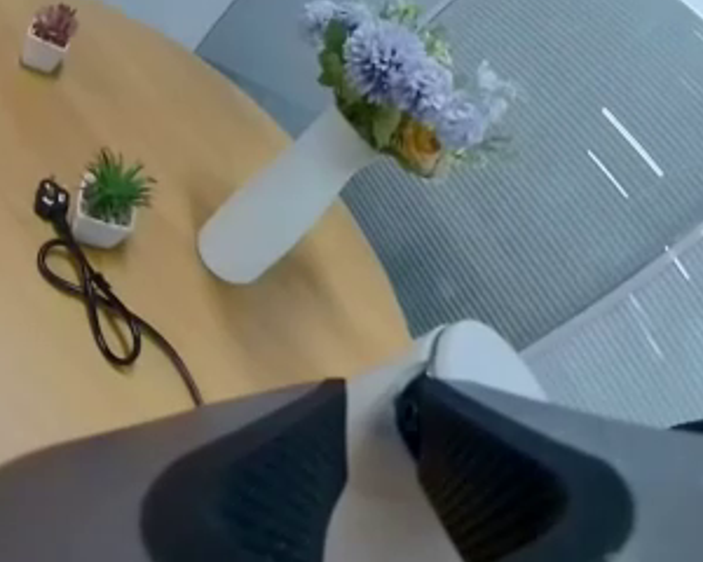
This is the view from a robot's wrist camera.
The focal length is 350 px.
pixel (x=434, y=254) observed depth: 43.4 in.
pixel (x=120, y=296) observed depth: 12.0 in.
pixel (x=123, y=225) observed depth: 11.6 in.
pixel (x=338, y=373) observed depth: 18.5 in.
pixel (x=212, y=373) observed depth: 13.4 in.
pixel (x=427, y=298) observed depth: 44.4 in.
